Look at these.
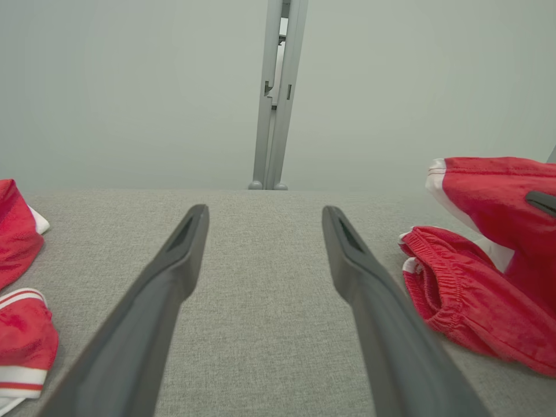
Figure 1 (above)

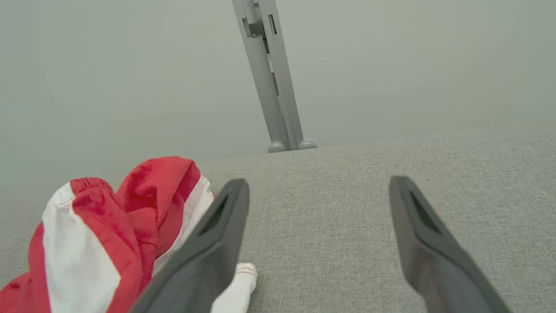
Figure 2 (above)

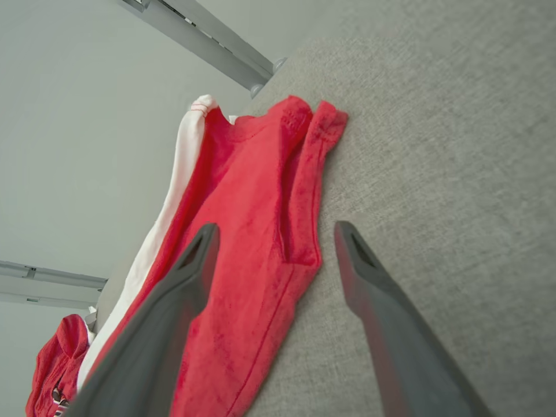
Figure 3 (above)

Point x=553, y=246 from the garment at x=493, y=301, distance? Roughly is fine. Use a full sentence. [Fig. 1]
distance from point x=553, y=246 to the garment at x=493, y=301 is roughly 6 centimetres
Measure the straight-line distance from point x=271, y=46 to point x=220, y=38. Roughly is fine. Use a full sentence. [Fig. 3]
The actual distance between point x=271, y=46 and point x=220, y=38 is close to 9 centimetres.
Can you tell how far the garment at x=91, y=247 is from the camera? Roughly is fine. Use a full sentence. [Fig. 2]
From the look of it, the garment at x=91, y=247 is 22 centimetres from the camera.
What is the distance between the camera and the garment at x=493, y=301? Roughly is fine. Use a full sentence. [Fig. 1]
The distance between the lens and the garment at x=493, y=301 is 24 centimetres.
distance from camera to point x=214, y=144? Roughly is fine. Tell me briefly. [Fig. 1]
The camera's distance to point x=214, y=144 comes out to 71 centimetres.
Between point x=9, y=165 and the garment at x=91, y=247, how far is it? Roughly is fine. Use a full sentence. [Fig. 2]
The direct distance between the garment at x=91, y=247 and point x=9, y=165 works out to 94 centimetres.
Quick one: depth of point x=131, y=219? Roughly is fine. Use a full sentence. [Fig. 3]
The estimated depth of point x=131, y=219 from the camera is 86 centimetres.
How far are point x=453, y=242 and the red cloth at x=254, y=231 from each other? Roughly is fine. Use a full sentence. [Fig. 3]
The estimated distance from the red cloth at x=254, y=231 to point x=453, y=242 is 9 centimetres.
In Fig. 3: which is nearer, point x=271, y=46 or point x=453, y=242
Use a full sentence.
Point x=271, y=46 and point x=453, y=242 differ in depth, and the closer of them is point x=453, y=242.
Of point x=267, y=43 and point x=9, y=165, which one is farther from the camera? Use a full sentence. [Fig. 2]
Seen from the camera, of point x=9, y=165 and point x=267, y=43 the further one is point x=9, y=165.
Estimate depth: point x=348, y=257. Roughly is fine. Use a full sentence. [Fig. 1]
From the look of it, point x=348, y=257 is 8 centimetres from the camera.
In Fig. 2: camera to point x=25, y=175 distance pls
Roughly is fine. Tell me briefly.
Looking through the camera, point x=25, y=175 is about 95 centimetres away.
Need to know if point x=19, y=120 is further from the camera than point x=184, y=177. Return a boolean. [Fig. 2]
true
